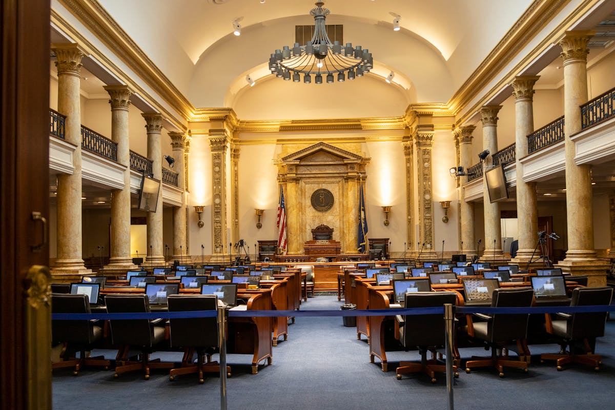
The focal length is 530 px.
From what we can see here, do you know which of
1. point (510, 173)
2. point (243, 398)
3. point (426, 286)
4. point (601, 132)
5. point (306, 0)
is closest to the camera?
point (243, 398)

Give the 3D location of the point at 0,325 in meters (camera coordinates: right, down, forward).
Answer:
(-1.04, 0.41, 1.80)

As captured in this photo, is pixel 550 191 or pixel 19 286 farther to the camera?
pixel 550 191

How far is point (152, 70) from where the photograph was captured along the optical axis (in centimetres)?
1659

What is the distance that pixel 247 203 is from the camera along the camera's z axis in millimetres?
24688

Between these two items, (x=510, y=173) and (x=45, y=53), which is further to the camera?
(x=510, y=173)

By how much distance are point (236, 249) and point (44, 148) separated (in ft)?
71.1

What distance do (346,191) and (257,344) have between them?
720 inches

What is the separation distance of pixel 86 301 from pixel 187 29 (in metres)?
14.6

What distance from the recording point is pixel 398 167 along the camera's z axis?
24.6 m

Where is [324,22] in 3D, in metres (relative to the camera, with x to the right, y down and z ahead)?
(0.44, -4.81, 14.02)

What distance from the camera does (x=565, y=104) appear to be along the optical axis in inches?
481

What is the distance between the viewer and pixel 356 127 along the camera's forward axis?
24688 millimetres

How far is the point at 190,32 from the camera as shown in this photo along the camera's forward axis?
62.8 ft

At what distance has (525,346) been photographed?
21.0ft

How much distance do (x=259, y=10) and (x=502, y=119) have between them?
11.0m

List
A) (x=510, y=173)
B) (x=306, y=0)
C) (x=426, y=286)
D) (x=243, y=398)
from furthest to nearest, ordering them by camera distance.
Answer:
(x=306, y=0) → (x=510, y=173) → (x=426, y=286) → (x=243, y=398)

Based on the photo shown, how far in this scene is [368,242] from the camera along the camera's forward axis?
2400 centimetres

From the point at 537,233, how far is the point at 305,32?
12.2 meters

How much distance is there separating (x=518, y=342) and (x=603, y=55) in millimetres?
14223

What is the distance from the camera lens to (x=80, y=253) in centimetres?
1240

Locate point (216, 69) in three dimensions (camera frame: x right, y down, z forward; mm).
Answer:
(-3763, -5586, 22016)

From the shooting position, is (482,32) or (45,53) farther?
(482,32)
